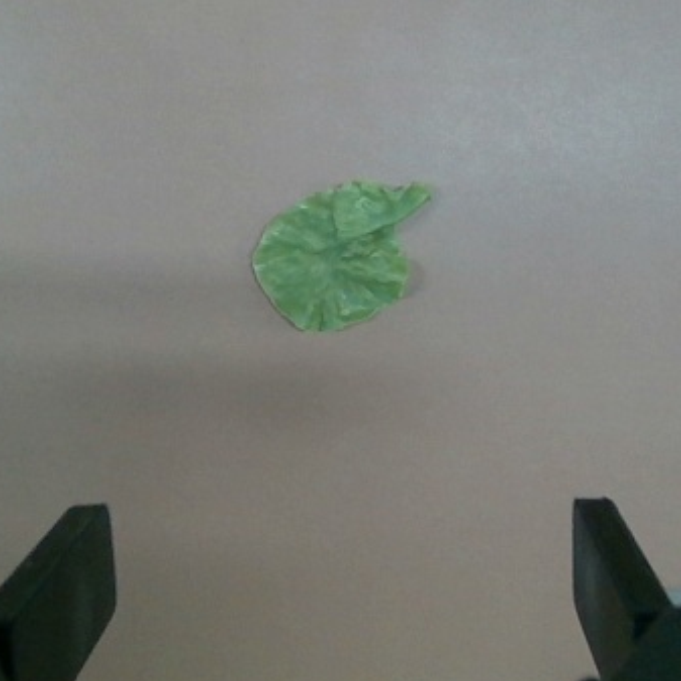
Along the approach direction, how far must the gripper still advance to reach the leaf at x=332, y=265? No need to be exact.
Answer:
Roughly 0.44 metres
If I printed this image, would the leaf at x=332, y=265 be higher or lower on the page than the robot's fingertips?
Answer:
Higher
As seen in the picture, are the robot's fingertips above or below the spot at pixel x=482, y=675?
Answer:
Above
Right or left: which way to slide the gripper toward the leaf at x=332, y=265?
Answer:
Left
